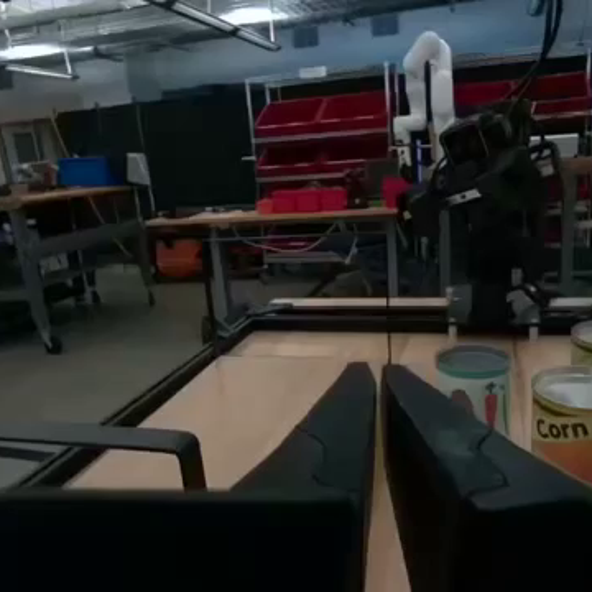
<question>Filling the blank in 'the orange can near (584, 395) is to the ___ of the blue-grey-topped can near (471, 364)', which word makes it false, right or left?</question>
<answer>left</answer>
<question>If the camera pans steadily, which direction, right or left, makes the orange can near (584, 395) drop out of view soonest?</question>
<answer>left</answer>
